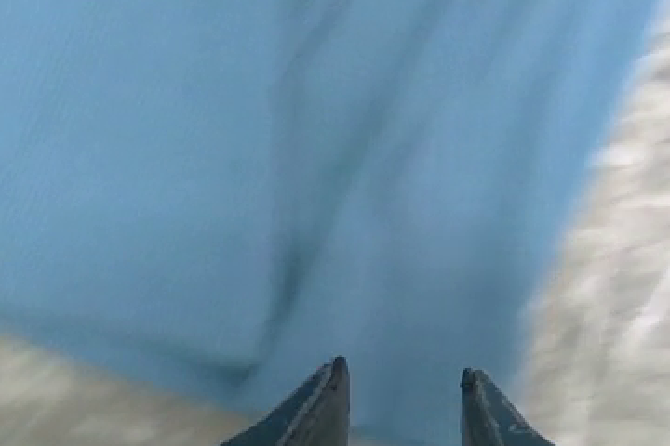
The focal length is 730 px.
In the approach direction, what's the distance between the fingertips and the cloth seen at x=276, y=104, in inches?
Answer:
3.9 inches.
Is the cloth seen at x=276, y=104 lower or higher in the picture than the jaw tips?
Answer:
Higher.
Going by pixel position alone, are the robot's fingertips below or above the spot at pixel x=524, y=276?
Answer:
Below.
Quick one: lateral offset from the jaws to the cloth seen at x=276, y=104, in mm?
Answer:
Left by 42 millimeters.
